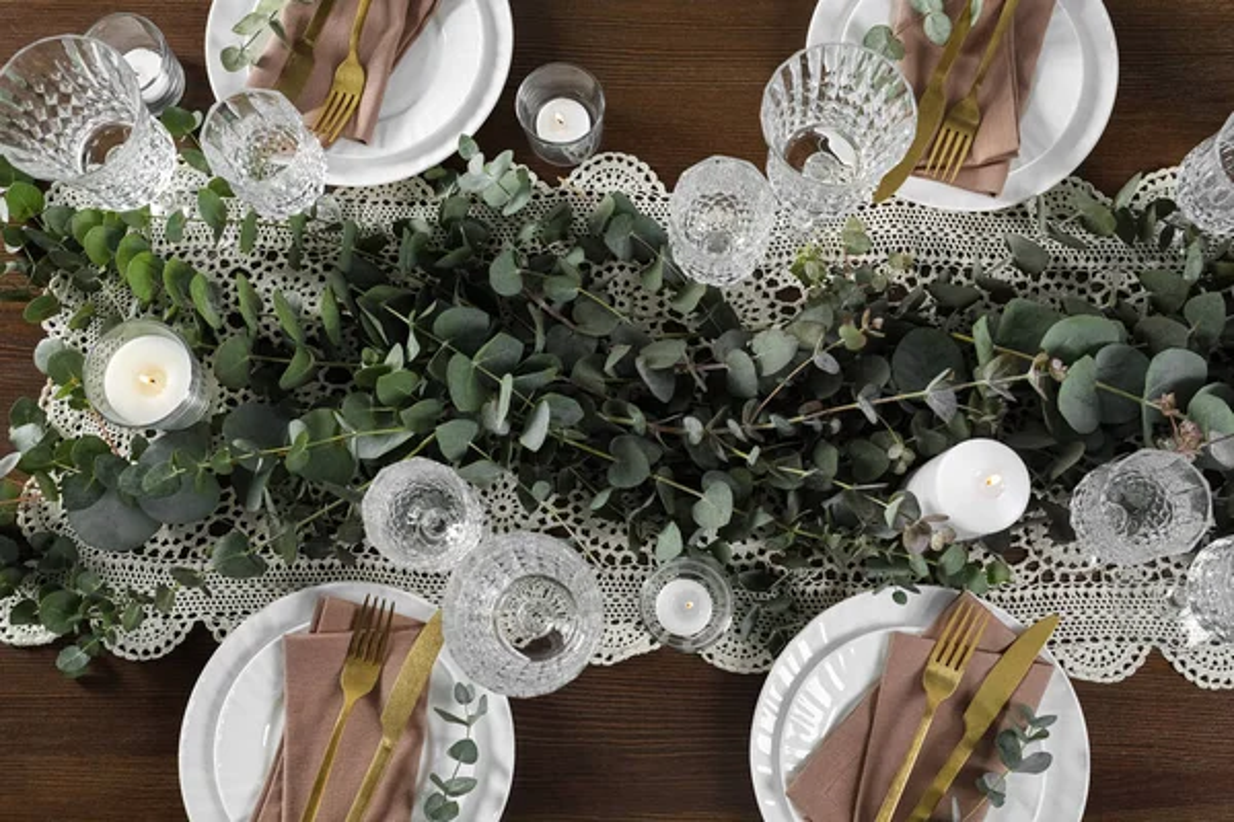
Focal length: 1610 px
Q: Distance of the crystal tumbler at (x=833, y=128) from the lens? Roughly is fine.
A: about 1.17 metres
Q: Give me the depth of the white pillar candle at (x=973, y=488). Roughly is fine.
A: about 1.09 metres
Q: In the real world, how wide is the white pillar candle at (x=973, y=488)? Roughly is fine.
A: about 0.07 metres
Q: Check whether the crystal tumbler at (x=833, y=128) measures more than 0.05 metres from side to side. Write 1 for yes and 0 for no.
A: 1
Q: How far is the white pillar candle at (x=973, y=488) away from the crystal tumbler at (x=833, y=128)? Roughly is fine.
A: about 0.28 metres
